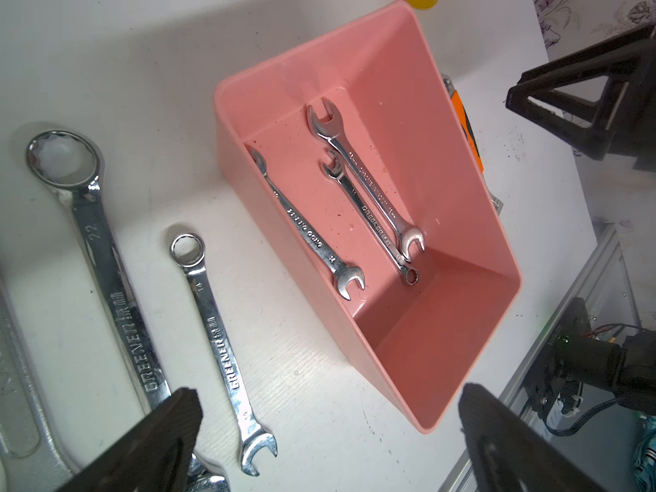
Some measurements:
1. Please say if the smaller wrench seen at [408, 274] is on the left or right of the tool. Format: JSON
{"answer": "right"}
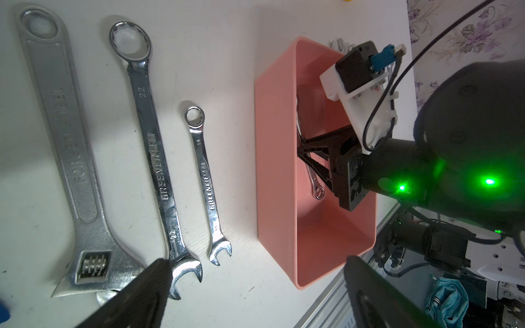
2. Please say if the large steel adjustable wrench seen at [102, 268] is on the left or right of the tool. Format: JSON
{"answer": "left"}
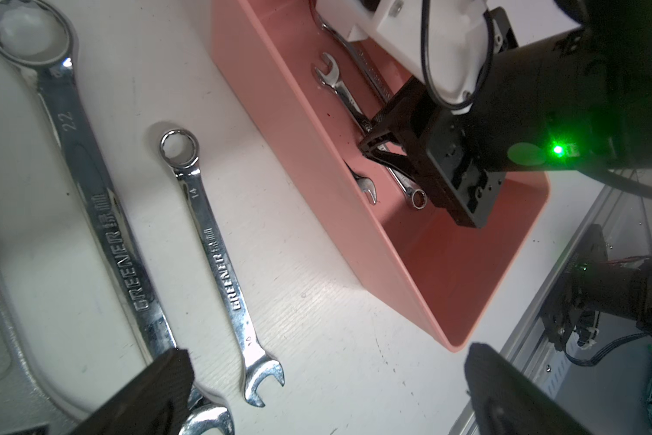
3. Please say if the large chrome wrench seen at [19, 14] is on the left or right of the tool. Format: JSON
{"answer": "left"}
